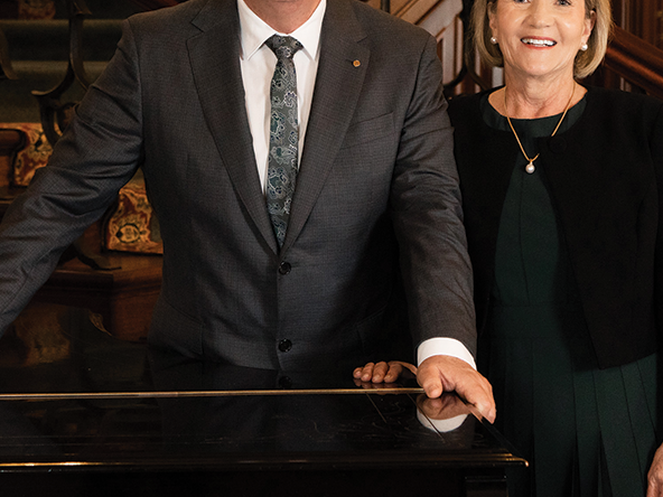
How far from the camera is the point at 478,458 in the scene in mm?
1391

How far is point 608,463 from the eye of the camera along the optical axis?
199 cm

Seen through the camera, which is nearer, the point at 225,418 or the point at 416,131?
the point at 225,418

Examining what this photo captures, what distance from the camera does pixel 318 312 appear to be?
6.45 ft

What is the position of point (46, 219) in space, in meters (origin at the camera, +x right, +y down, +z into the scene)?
(-0.40, -0.04, 1.98)

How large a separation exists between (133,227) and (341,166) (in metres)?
1.47

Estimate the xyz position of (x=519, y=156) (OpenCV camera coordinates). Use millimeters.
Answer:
(275, -135, 2041)

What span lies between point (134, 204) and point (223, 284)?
1430 mm

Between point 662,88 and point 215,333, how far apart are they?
4.61 feet

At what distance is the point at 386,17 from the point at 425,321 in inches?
20.2

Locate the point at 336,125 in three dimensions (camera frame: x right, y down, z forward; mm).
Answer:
(7, -171, 1946)

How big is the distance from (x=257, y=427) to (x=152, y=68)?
0.69 metres

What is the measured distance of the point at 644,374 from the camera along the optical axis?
2017 millimetres

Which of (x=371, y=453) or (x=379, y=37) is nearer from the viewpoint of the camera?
(x=371, y=453)

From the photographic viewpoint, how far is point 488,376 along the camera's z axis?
2.04 m

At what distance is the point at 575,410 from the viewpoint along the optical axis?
1990mm

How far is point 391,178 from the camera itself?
1989mm

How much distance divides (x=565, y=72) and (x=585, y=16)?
0.09 metres

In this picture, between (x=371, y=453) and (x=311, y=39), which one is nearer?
(x=371, y=453)

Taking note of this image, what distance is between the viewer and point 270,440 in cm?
145

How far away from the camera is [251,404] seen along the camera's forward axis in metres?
1.62
